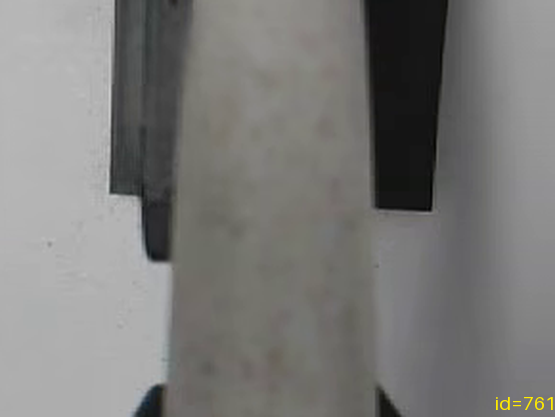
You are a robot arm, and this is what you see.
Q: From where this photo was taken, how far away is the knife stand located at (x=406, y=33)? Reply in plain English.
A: The z-distance from the camera to the knife stand located at (x=406, y=33) is 222mm.
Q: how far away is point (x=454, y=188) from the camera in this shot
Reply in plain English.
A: Point (x=454, y=188) appears at a camera distance of 228mm.
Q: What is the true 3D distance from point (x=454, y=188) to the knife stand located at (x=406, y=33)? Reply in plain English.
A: The actual distance between point (x=454, y=188) and the knife stand located at (x=406, y=33) is close to 39mm.
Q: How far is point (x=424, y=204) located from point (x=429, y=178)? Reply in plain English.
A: Straight-line distance, point (x=424, y=204) to point (x=429, y=178): 6mm.
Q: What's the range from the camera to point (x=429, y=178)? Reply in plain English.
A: Point (x=429, y=178) is at a depth of 225mm.
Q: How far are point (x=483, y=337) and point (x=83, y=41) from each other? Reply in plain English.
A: Measured in 3D, the distance from point (x=483, y=337) to point (x=83, y=41) is 121mm.
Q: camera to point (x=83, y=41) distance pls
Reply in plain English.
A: Seen from the camera, point (x=83, y=41) lies at a depth of 229mm.
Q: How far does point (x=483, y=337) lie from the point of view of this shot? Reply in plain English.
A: The z-distance from the camera to point (x=483, y=337) is 231mm.
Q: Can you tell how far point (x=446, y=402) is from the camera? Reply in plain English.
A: The image puts point (x=446, y=402) at a depth of 233mm.
